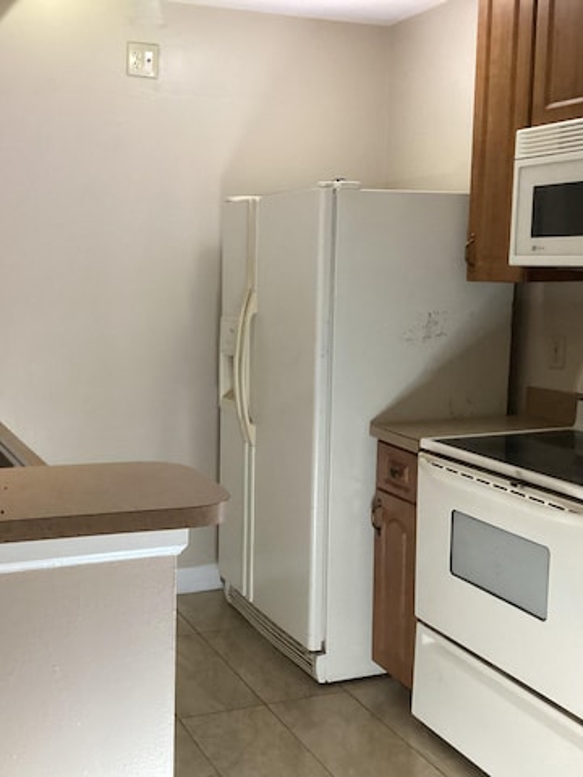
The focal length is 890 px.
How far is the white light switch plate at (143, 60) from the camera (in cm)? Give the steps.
Edges: (143, 42), (143, 78)
Actual span ~ 13.5 cm
Span in pixels = 78 - 42 = 36 px
Depth = focal length * actual span / span in pixels = 890 * 13.5 / 36 = 333.8 cm
